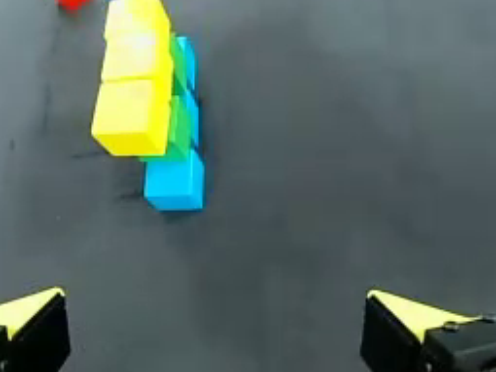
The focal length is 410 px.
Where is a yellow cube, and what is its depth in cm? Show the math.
Location: (131, 108)
Edges: (94, 117), (168, 117)
Apparent size = 168 - 94 = 74 px
Real size ≈ 3.8 cm
Depth = focal length × real size / apparent size = 410 × 3.8 / 74 = 21.1 cm
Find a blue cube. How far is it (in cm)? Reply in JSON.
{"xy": [176, 182], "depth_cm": 24.0}
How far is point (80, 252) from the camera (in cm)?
26.7
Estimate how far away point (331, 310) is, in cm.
22.1
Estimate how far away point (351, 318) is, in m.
0.216
